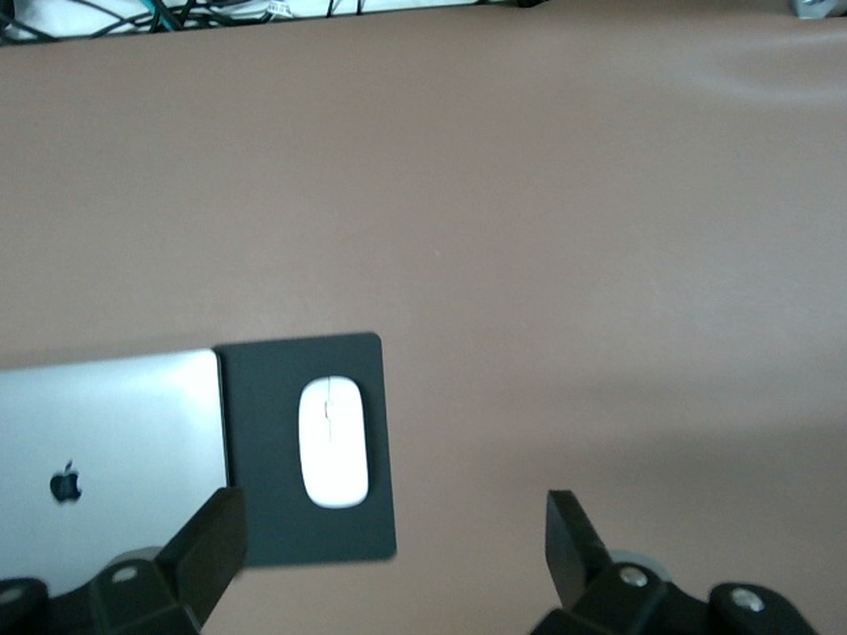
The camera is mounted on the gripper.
<question>Figure out the distance from the fingertips to the white mouse.
[A] 31cm [B] 17cm</question>
<answer>[A] 31cm</answer>
